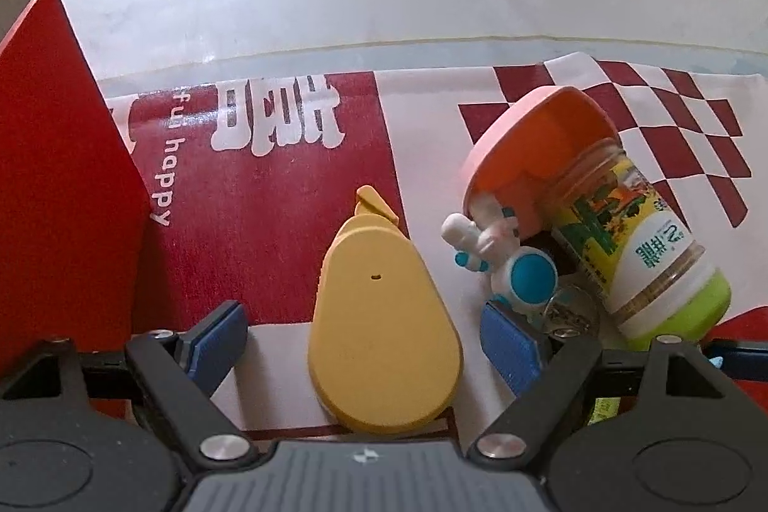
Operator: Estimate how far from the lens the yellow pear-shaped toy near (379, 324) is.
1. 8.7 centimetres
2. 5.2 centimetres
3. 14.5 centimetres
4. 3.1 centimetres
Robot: 3. 14.5 centimetres
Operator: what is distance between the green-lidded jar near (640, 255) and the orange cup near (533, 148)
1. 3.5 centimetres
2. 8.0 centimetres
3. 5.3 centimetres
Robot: 3. 5.3 centimetres
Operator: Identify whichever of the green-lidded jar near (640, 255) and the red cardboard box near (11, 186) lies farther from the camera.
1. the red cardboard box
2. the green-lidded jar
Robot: 2. the green-lidded jar
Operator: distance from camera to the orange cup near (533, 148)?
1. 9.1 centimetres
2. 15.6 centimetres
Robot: 2. 15.6 centimetres
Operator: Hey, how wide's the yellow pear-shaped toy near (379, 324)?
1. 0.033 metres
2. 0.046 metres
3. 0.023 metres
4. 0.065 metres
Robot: 2. 0.046 metres
